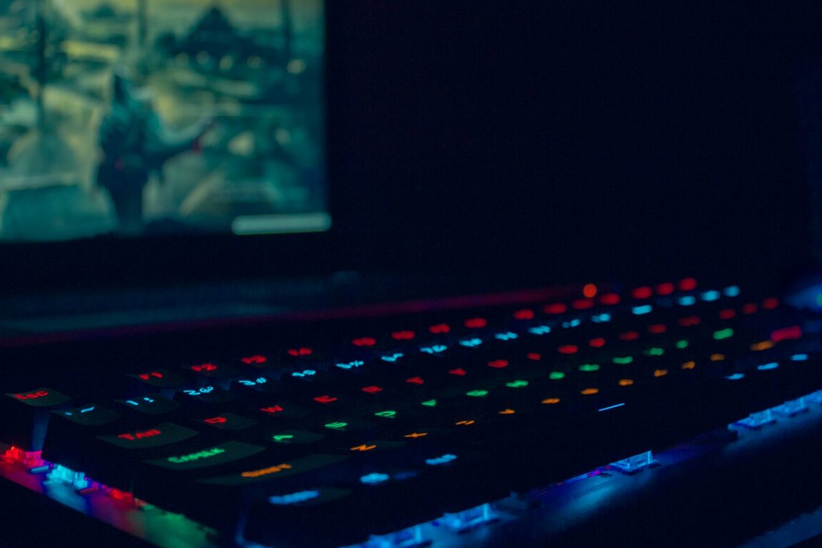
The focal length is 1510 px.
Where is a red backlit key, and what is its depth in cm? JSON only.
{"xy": [149, 436], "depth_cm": 36.2}
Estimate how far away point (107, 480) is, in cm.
35.1
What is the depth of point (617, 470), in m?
0.373
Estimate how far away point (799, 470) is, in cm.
38.3
